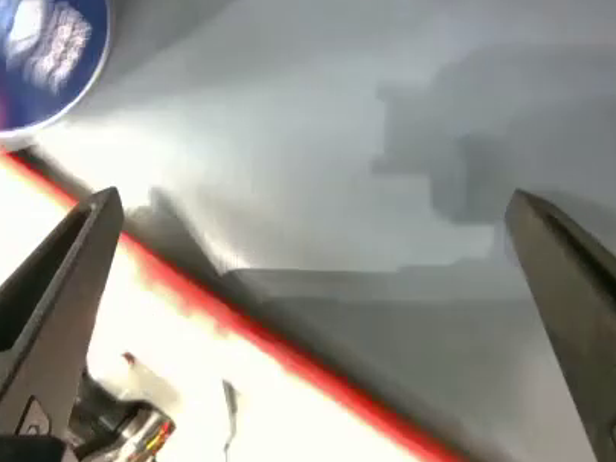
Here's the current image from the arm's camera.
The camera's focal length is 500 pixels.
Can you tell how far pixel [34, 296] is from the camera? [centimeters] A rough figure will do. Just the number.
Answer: 9
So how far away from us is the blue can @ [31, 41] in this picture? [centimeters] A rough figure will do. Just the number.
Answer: 11
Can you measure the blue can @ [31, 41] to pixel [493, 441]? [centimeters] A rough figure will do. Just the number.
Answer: 16
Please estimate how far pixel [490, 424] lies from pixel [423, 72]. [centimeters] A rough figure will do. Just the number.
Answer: 10
